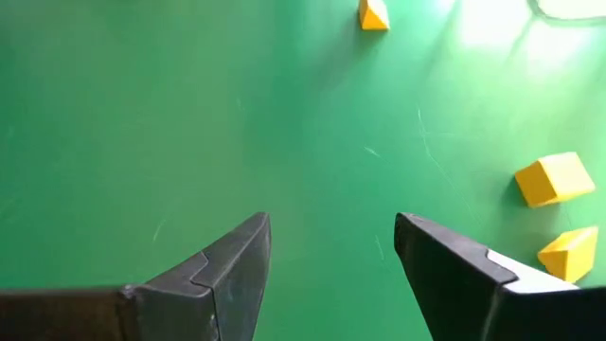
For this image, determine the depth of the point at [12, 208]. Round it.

Approximately 23 cm

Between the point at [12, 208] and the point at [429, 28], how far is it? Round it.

Approximately 40 cm

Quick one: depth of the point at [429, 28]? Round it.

Approximately 32 cm

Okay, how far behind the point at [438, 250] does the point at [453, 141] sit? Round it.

Approximately 19 cm

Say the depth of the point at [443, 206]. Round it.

Approximately 25 cm

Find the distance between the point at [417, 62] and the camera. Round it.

Approximately 30 cm

